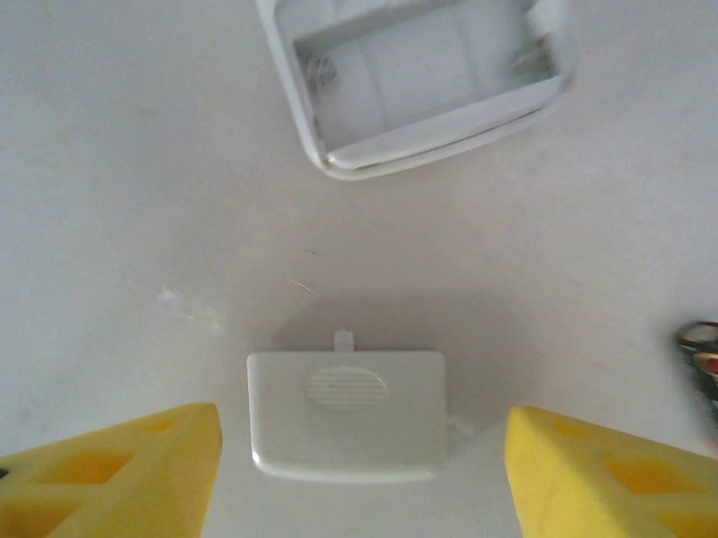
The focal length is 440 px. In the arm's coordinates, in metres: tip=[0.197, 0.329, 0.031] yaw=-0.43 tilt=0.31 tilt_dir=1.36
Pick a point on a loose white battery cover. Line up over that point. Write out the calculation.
Loose white battery cover: at (346, 410)
Spot straight below the gripper: (366, 399)
Offset right in the picture ≈ -0.005 m
Offset up in the picture ≈ -0.003 m
Picture right, in the arm's axes = (cos(yaw), sin(yaw)) = (cos(-0.43), sin(-0.43)) = (0.909, -0.417)
Picture up, in the arm's axes = (-sin(yaw), cos(yaw)) = (0.417, 0.909)
Move = offset right × picture right + offset up × picture up = -0.005 × (0.909, -0.417) + (-0.003) × (0.417, 0.909) = (-0.006, -0.001) m
Goal = tip + move = (0.197, 0.329) + (-0.006, -0.001) = (0.191, 0.328) m
Length of the move = √((-0.006)² + (-0.001)²) = 0.006 m
Lined up already (within 0.02 m)? 0.006 < 0.02, so yes
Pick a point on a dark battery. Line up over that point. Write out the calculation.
Dark battery: at (703, 364)
Spot straight below the gripper: (366, 399)
Offset right in the picture ≈ 0.074 m
Offset up in the picture ≈ 0.012 m
Picture right, in the arm's axes = (cos(yaw), sin(yaw)) = (cos(-0.43), sin(-0.43)) = (0.909, -0.417)
Picture up, in the arm's axes = (-sin(yaw), cos(yaw)) = (0.417, 0.909)
Move = offset right × picture right + offset up × picture up = 0.074 × (0.909, -0.417) + 0.012 × (0.417, 0.909) = (0.072, -0.020) m
Goal = tip + move = (0.197, 0.329) + (0.072, -0.020) = (0.269, 0.309) m
Length of the move = √(0.072² + (-0.020)²) = 0.075 m
Lined up already (within 0.02 m)? 0.075 ≥ 0.02, so no
